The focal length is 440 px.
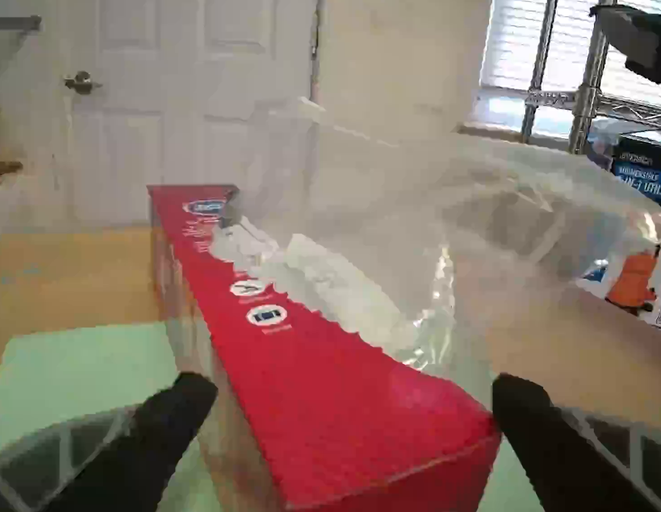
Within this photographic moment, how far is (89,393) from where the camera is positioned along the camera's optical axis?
8.33 inches

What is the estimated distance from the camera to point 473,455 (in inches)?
4.05

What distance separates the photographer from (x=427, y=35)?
3.477ft

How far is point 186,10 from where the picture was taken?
1213 millimetres

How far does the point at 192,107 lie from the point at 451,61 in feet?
2.477

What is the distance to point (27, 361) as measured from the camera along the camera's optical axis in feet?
0.741

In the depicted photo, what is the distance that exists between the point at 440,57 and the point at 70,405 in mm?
1113

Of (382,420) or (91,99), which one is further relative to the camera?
(91,99)

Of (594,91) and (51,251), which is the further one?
(594,91)

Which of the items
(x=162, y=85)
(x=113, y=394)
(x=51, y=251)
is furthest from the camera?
(x=162, y=85)

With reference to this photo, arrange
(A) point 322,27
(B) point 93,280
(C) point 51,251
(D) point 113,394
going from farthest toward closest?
(A) point 322,27, (C) point 51,251, (B) point 93,280, (D) point 113,394

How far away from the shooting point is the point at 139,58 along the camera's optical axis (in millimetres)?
1298

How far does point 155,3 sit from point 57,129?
1.838ft

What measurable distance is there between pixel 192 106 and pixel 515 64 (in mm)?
915

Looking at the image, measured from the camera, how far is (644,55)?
25.8 centimetres

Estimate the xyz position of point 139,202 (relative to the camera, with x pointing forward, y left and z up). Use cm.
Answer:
(148.1, 64.9, 18.4)

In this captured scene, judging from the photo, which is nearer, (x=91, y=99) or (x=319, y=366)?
(x=319, y=366)

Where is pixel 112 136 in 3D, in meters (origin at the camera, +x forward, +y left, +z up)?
(1.415, 0.716, 0.394)

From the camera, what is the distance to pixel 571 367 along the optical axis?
0.977 ft

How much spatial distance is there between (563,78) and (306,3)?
69.4 centimetres

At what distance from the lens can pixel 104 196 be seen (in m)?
1.506

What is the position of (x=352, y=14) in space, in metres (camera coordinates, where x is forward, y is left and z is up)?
(1.090, -0.052, 0.613)

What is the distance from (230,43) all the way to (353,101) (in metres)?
0.391
